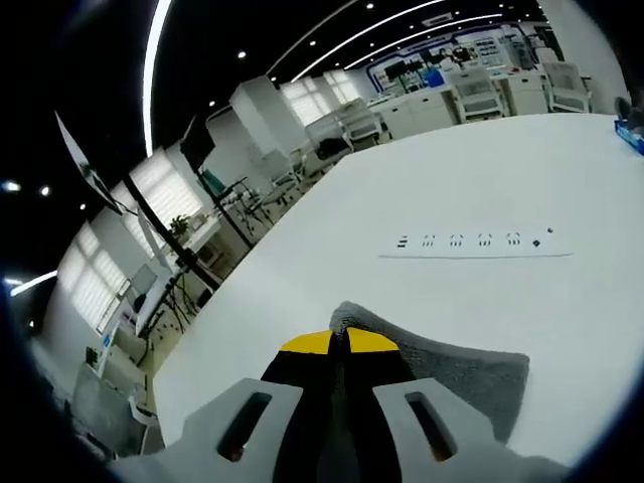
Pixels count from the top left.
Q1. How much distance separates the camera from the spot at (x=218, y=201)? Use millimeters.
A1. 1587 mm

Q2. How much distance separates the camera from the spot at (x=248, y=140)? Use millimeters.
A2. 4363 mm

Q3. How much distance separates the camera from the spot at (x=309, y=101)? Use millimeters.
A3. 5077 mm

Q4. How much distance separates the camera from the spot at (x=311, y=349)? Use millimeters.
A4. 89 mm

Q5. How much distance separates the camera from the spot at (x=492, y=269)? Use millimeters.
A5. 196 mm

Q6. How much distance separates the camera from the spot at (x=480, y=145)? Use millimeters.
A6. 416 mm

